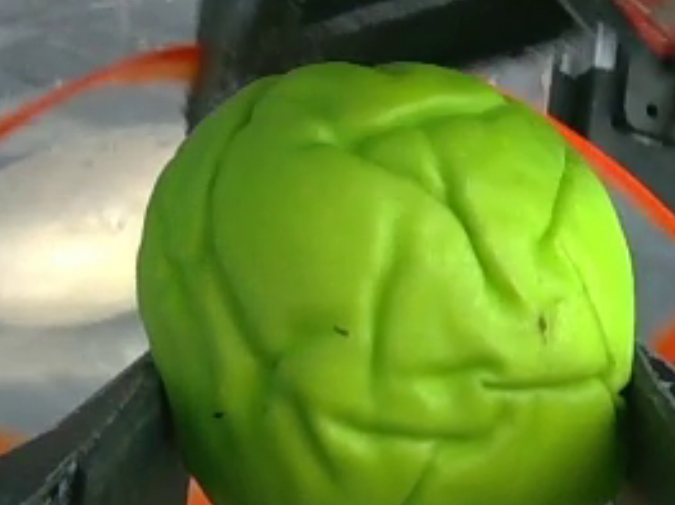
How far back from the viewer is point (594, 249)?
12.4cm

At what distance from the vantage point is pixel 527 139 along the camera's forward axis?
12.7 centimetres

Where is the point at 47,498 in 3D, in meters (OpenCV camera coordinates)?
(-0.026, 0.022, 0.092)

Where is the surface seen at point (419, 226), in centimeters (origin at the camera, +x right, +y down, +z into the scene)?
(1.0, -0.3, 11.6)

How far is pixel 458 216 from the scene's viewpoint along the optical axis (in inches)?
4.65

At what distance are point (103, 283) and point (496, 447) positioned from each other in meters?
0.188

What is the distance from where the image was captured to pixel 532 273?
0.117 metres

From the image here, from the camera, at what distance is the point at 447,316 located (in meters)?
0.114

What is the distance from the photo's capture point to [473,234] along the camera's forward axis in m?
0.117

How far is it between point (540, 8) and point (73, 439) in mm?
105

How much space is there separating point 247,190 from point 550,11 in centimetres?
7.3

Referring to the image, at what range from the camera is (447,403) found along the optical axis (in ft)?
0.372

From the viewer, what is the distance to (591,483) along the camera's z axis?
0.124m

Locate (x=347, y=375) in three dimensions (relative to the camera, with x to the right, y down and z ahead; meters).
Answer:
(0.001, 0.014, 0.112)

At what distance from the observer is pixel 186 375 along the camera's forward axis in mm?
126

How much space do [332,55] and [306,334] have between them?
0.254 ft

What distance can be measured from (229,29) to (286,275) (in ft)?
0.222
